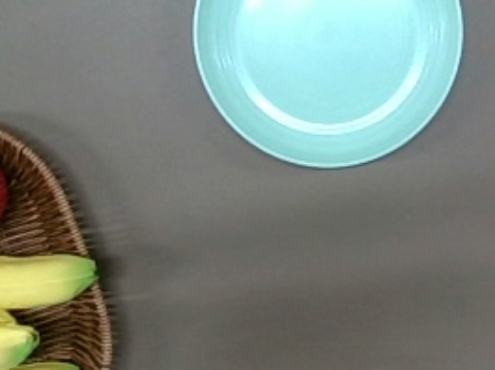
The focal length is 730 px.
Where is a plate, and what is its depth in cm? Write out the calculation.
Location: (327, 23)
Edges: (195, 31), (462, 31)
Apparent size = 462 - 195 = 267 px
Real size ≈ 19.7 cm
Distance from the camera = focal length × real size / apparent size = 730 × 19.7 / 267 = 53.9 cm
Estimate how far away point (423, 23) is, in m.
0.542
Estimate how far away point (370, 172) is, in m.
0.568
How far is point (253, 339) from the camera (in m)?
0.589
